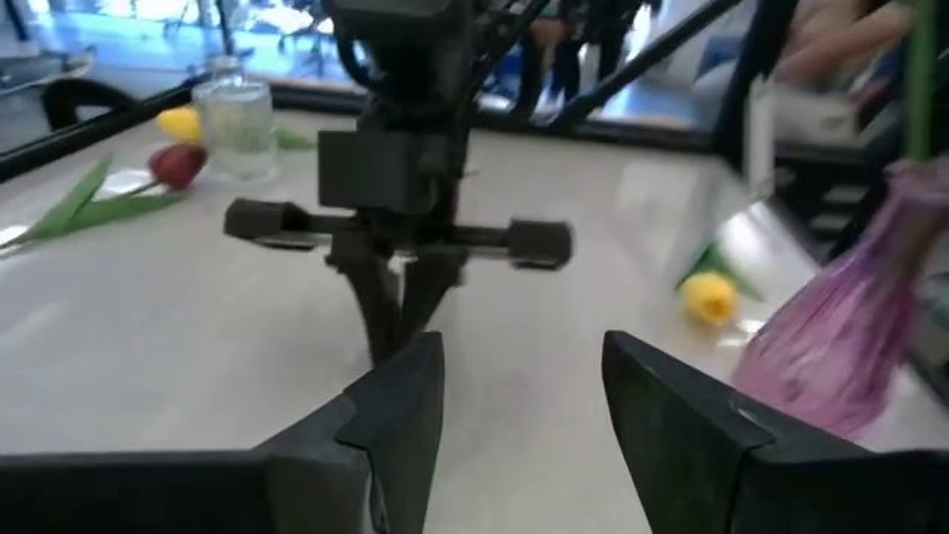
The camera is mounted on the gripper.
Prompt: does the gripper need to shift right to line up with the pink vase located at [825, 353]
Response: yes

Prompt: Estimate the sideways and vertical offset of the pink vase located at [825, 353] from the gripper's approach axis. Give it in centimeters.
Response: right 16.4 centimeters and down 6.5 centimeters

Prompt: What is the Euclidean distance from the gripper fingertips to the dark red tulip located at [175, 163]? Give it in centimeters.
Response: 43.0 centimeters

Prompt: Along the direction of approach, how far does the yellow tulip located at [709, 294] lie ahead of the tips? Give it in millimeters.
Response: 204 millimeters

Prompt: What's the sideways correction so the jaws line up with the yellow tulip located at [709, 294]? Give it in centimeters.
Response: right 14.6 centimeters

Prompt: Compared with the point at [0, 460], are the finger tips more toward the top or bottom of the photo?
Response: top

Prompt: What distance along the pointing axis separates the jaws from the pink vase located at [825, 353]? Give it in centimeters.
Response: 11.5 centimeters

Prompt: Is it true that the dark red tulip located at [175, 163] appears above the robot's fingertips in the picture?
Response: yes

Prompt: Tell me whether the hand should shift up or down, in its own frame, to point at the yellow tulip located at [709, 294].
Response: down

